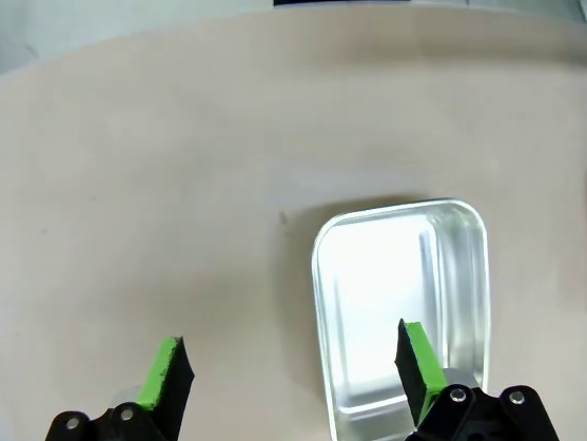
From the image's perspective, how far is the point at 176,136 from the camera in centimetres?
27.2

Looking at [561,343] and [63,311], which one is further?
[561,343]

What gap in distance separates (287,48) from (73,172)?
19.4 centimetres

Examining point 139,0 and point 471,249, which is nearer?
point 471,249

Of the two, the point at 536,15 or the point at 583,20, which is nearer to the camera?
the point at 536,15

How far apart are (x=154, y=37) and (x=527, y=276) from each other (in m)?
0.394

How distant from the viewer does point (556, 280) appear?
32.5 cm

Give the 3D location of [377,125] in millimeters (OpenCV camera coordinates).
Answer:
(67, -76, 293)

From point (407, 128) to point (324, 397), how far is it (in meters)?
0.231

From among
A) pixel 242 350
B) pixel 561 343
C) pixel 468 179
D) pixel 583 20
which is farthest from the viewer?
pixel 583 20

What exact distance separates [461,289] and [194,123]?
0.240 metres

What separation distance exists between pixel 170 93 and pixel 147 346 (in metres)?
0.197

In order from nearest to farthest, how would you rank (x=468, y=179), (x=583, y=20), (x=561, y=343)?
(x=468, y=179), (x=561, y=343), (x=583, y=20)

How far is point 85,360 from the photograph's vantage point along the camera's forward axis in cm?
26.6

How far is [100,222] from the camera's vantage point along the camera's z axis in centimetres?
26.6

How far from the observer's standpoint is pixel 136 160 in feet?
0.881

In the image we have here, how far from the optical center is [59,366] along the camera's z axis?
0.263m

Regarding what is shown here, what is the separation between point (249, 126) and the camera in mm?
279

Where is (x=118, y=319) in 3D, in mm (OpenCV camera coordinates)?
(-136, 76, 269)

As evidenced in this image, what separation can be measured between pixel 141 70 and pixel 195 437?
0.993 feet

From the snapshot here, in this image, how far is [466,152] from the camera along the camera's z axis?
1.001ft

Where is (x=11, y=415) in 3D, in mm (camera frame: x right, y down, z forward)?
(-265, 183, 255)

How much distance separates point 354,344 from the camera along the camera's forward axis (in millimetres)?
294
